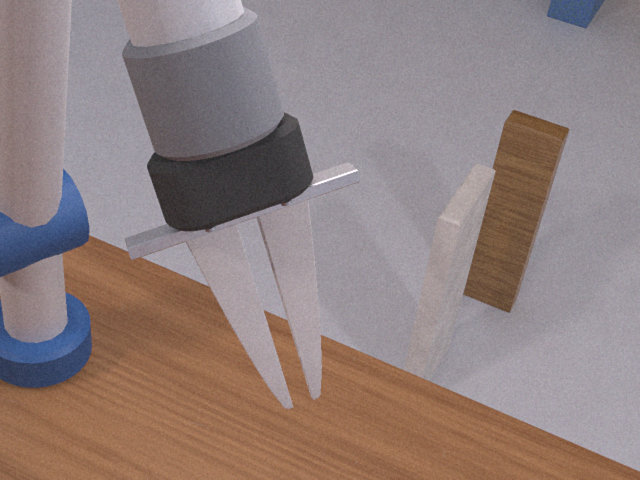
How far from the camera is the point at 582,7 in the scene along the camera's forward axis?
2969 millimetres

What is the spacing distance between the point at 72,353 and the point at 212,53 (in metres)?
0.437

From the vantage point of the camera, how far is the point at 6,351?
76.3cm

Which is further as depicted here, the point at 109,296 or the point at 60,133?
the point at 109,296

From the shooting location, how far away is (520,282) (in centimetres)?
202.3

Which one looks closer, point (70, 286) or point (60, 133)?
point (60, 133)

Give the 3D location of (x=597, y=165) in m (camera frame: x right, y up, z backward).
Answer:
(0.663, 0.178, -2.479)

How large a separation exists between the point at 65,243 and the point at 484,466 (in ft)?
1.134

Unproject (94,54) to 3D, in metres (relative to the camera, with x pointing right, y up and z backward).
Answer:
(-0.571, 0.470, -2.627)

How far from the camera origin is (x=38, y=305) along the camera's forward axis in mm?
749

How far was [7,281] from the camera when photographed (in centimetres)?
73.6

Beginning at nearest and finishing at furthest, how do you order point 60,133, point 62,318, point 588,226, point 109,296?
1. point 60,133
2. point 62,318
3. point 109,296
4. point 588,226

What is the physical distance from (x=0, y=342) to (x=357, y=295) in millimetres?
1318

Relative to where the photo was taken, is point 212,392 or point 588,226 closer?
point 212,392

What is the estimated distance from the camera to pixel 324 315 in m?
1.997

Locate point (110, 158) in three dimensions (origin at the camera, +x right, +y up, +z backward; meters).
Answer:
(-0.466, 0.181, -2.305)

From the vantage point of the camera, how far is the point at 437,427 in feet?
2.607

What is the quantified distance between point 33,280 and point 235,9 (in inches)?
15.22

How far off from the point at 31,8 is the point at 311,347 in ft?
0.805

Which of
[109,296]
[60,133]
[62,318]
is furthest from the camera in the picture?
[109,296]

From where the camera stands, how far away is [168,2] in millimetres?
390

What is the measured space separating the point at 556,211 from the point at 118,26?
1248mm

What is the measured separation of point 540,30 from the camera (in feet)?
9.735
